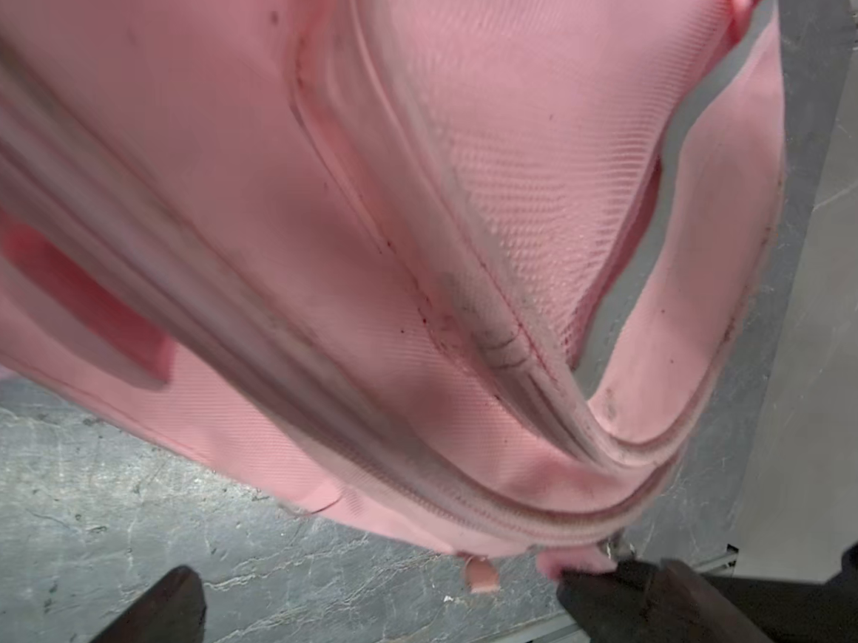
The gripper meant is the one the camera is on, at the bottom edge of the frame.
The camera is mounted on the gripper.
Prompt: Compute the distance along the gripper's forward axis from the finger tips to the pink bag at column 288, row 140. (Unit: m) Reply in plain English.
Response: For the fingertips to be even with the pink bag at column 288, row 140, the arm must advance 0.022 metres.

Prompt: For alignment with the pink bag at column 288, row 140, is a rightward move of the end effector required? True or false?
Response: false

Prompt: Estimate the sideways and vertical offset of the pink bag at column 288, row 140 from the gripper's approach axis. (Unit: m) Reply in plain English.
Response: The alignment correction needed for the pink bag at column 288, row 140 in the gripper's frame is 0.021 metres left and 0.075 metres up.

